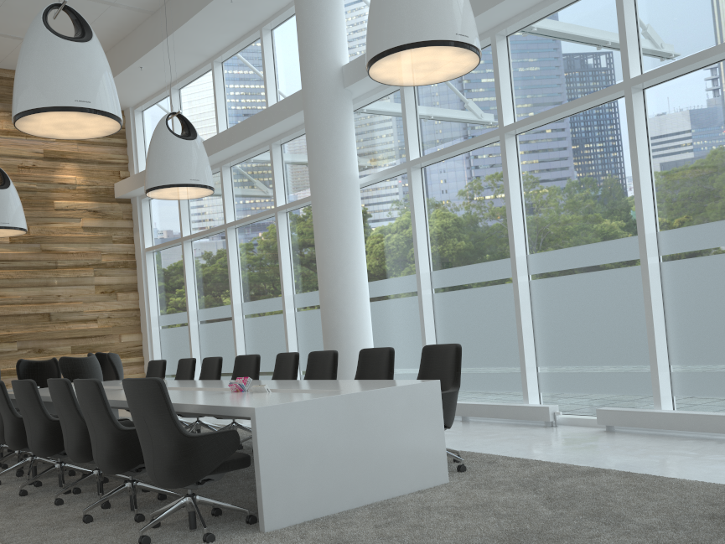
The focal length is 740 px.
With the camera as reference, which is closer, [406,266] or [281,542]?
[281,542]

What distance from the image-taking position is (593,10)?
7345 millimetres

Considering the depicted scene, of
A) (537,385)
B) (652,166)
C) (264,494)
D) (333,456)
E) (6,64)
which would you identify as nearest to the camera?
(264,494)

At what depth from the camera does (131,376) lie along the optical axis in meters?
15.1

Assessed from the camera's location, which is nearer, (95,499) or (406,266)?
(95,499)

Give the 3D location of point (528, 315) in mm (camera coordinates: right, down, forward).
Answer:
(1797, 473, 8022)

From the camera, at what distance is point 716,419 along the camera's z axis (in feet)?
19.5

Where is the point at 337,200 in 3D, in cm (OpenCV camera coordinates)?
(-32, -91, 960)

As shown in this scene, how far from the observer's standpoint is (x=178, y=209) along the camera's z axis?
14325mm

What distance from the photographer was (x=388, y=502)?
4725mm

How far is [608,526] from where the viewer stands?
148 inches

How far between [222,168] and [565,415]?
309 inches

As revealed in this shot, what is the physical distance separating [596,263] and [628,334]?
77 centimetres

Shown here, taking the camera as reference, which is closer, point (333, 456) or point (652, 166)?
point (333, 456)

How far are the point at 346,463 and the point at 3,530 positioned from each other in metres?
2.35

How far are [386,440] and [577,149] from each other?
4.07 metres

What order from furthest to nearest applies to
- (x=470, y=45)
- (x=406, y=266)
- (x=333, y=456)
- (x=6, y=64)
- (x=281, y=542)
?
(x=6, y=64)
(x=406, y=266)
(x=470, y=45)
(x=333, y=456)
(x=281, y=542)

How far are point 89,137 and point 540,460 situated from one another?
482 cm

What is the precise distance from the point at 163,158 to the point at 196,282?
524cm

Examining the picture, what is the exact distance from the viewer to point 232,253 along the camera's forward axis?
13.1m

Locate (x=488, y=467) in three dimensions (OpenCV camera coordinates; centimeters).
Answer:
(96, 149, 559)

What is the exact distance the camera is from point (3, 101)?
47.2ft

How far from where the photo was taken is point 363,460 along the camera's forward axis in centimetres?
473
